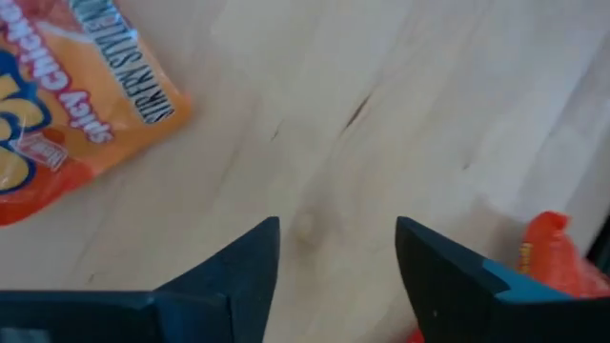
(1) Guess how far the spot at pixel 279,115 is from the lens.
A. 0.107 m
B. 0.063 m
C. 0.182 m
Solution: C.
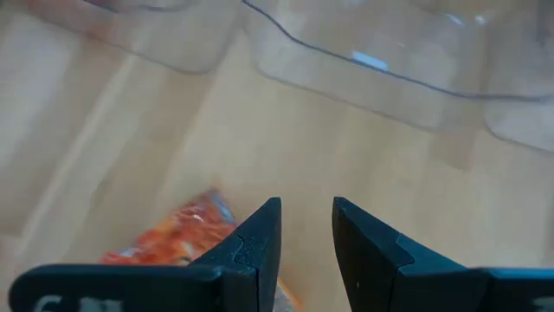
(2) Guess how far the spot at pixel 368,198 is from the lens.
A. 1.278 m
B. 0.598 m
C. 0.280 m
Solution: C.
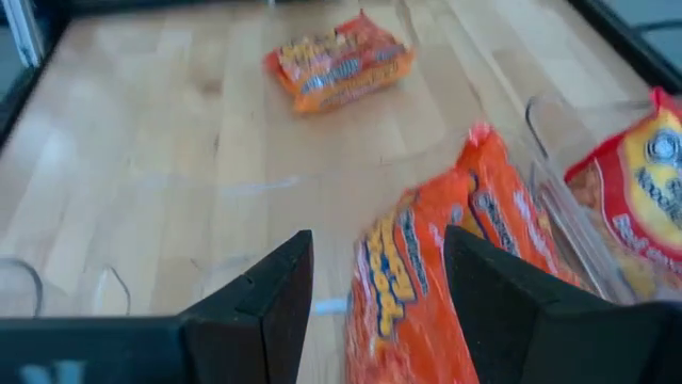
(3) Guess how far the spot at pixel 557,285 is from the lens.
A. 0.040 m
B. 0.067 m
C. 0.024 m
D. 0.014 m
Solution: B.
